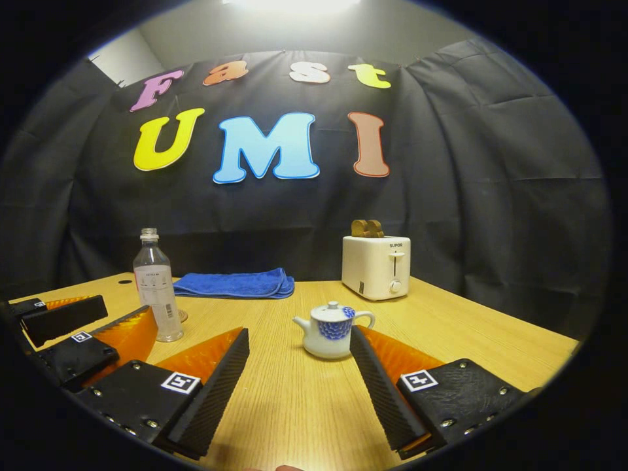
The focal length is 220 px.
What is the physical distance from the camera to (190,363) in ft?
0.26

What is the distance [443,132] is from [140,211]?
127.1 cm

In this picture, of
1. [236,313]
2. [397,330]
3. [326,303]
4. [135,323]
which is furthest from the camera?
[326,303]

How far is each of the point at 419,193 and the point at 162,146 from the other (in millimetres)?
1032

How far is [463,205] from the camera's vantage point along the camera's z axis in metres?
0.62

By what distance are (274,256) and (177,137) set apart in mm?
656

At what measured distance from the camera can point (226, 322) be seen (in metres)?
0.35

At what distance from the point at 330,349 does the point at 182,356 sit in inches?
8.12

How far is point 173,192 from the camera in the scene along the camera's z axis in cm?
60.5

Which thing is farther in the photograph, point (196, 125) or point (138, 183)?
point (196, 125)

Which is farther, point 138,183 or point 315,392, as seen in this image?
point 138,183

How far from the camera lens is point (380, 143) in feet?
2.39

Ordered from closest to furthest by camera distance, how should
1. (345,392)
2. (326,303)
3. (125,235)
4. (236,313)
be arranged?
(345,392)
(236,313)
(326,303)
(125,235)

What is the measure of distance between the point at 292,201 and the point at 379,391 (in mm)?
646

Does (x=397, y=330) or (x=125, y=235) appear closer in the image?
(x=397, y=330)

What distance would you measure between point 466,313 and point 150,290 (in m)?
0.57

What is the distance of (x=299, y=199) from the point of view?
0.68 meters

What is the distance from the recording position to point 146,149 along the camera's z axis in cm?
56.5

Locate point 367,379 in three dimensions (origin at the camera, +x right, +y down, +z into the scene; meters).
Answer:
(0.034, 0.097, 0.093)

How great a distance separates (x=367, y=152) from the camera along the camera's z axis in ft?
2.36

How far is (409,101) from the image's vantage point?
0.73 metres

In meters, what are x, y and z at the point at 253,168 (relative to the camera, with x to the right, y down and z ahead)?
(-0.200, -0.258, 0.646)

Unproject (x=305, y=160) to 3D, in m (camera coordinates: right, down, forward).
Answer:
(-0.027, -0.293, 0.675)
